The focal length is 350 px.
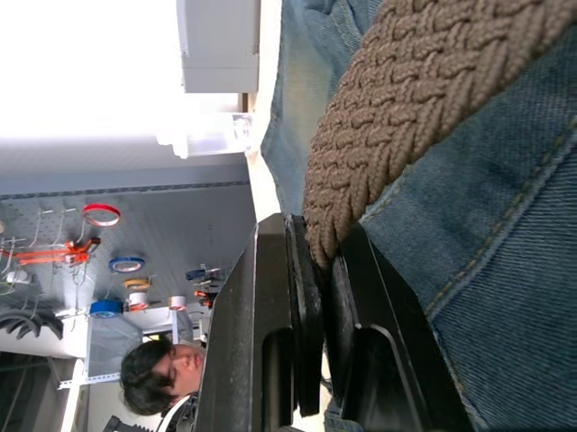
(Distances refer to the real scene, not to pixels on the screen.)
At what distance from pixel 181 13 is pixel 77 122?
0.470 metres

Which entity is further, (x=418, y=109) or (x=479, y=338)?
(x=479, y=338)

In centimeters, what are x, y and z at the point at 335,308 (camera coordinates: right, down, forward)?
(0.9, 1.7, 6.4)

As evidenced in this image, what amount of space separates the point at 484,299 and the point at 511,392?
0.095ft

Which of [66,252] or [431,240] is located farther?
[66,252]

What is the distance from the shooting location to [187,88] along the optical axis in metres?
0.545

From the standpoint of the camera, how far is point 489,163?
0.117 metres

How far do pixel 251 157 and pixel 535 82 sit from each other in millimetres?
641

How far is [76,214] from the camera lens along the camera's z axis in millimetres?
869

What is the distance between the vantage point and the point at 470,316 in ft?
0.409

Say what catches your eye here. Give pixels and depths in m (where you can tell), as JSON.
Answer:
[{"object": "person", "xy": [172, 369]}, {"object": "brown braid", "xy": [424, 100], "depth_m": 0.060}]

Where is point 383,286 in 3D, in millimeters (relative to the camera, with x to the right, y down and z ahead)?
(18, 13, 63)

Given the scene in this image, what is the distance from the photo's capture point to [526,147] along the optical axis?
104mm

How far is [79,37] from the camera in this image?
0.632 meters

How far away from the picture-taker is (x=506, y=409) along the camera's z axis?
0.110 metres

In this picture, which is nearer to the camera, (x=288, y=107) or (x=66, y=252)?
(x=288, y=107)

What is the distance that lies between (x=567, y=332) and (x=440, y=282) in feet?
0.166

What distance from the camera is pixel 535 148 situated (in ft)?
0.333
